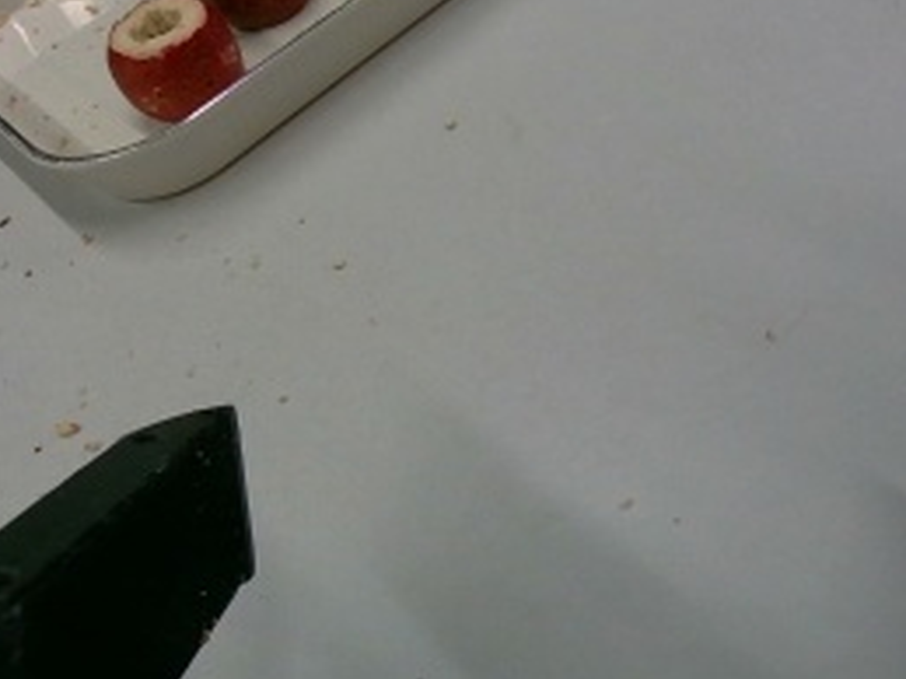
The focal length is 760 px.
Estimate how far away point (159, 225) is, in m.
0.18
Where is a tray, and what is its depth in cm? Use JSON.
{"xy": [8, 36], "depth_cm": 23.8}
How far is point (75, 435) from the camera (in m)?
0.15
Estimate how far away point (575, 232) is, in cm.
15.1
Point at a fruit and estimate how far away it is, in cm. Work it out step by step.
Location: (173, 43)
Opposite edges: (121, 90), (223, 17)
Apparent size = √((223 − 121)² + (90 − 17)²) = 125 px
Real size ≈ 3.0 cm
Distance = focal length × real size / apparent size = 760 × 3.0 / 125 = 18.2 cm
